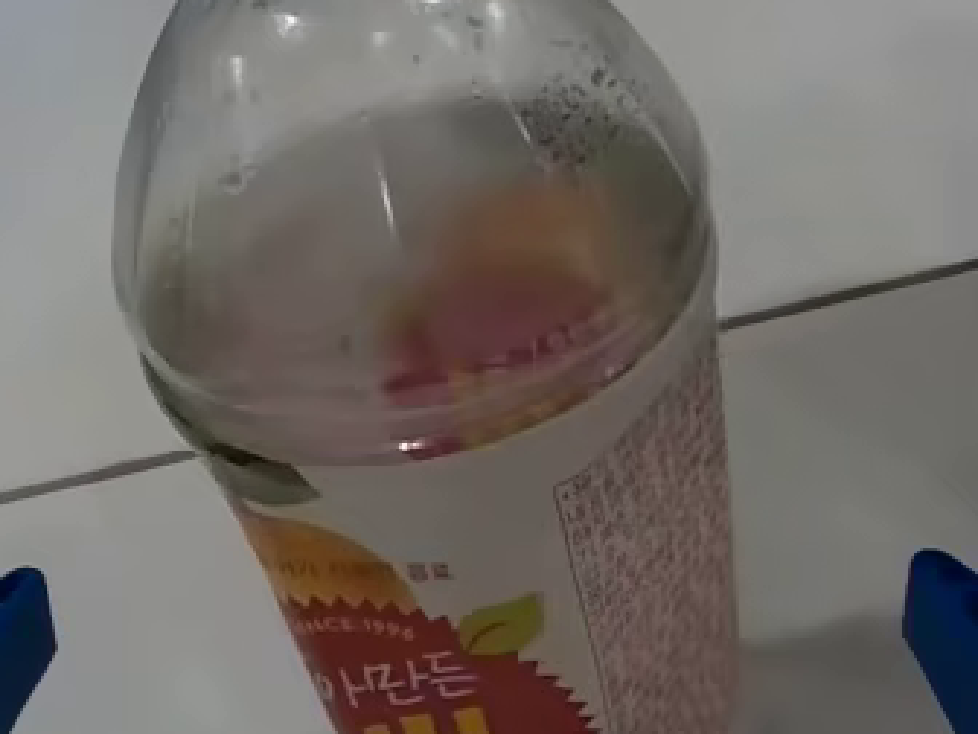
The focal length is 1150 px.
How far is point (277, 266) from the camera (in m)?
0.104
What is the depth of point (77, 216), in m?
0.424
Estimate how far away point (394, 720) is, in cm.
14.3
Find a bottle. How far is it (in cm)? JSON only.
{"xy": [435, 275], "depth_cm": 10.3}
